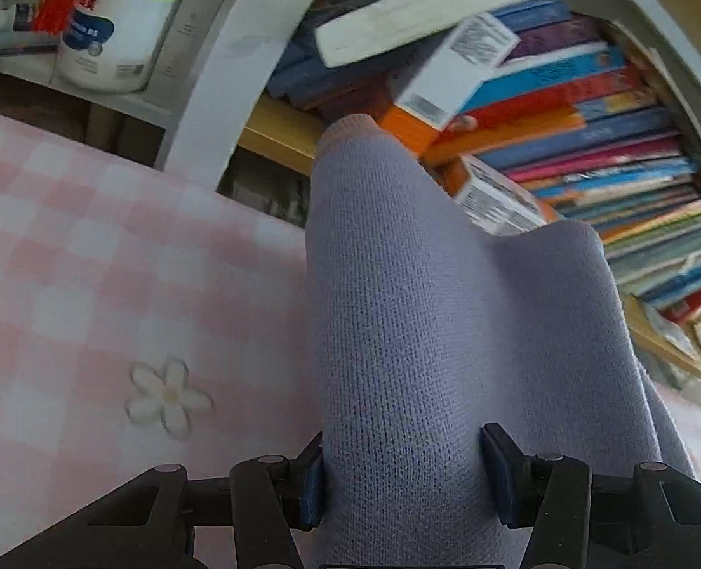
Query: Camera distance of the bookshelf near <571, 139>, in millimetres? No need to be exact.
Result: 379 mm
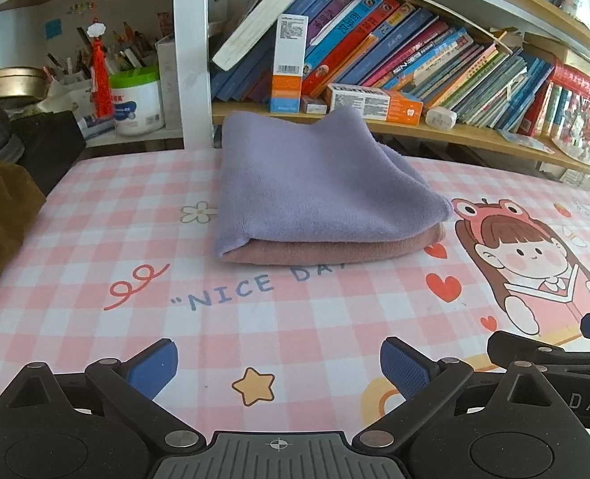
Query: Camera distance of the surface at <284, 337>, in millimetres? No need to be exact.
Result: 211 mm
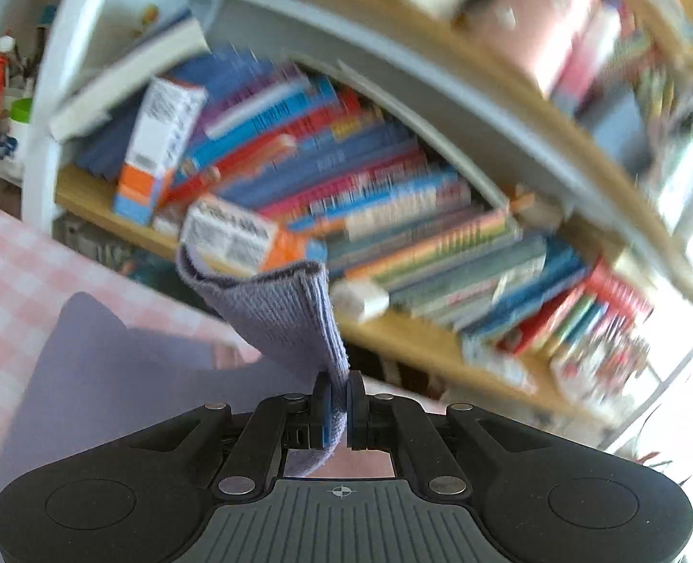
Query: Camera distance of the surface at <97, 413>, in millimetres? No need to be exact.
Result: 180 mm
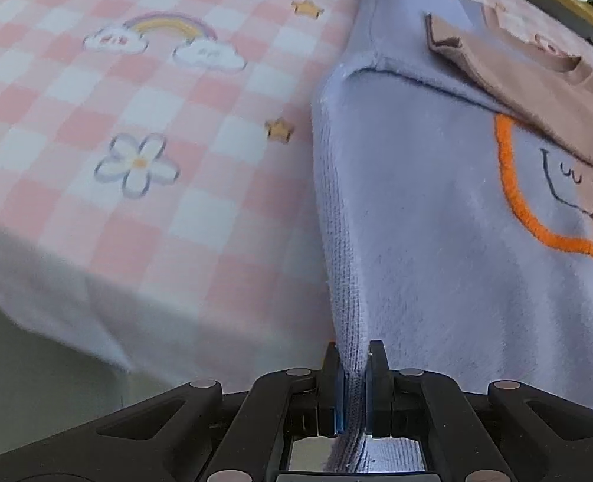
Query: Camera distance of the pink checked table cover near <64, 87>, in millimetres? No need to be exact.
Result: 209 mm
